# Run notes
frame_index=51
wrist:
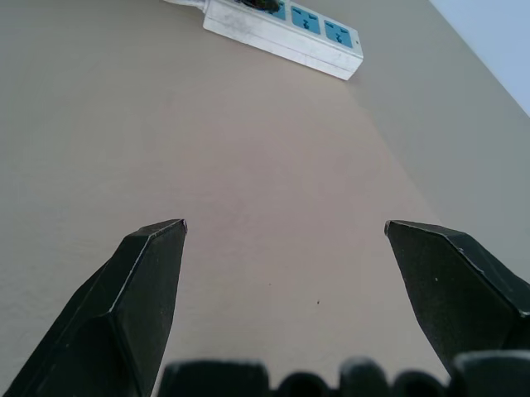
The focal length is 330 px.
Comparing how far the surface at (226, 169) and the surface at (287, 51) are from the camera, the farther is the surface at (287, 51).
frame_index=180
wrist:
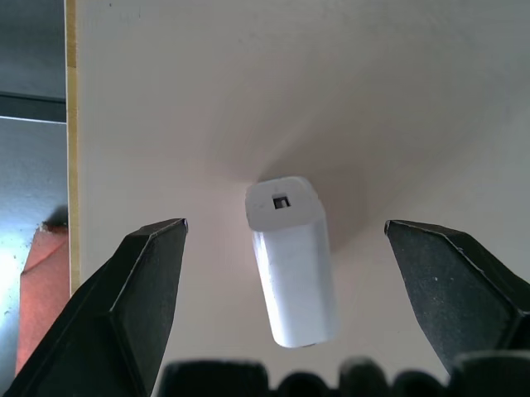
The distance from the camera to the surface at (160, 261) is 7.9 cm.
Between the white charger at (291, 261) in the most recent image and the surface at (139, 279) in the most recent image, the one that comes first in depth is the surface at (139, 279) in the most recent image.
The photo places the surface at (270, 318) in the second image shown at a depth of 11.5 cm.
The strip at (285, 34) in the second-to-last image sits 33.1 cm from the camera.
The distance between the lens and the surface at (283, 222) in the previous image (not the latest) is 26.4 cm.
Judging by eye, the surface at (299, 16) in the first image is 33.8 cm from the camera.
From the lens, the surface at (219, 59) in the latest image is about 11.5 cm away.
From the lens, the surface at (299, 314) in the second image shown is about 10.9 cm away.
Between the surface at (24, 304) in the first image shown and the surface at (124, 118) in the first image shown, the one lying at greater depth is the surface at (124, 118) in the first image shown.
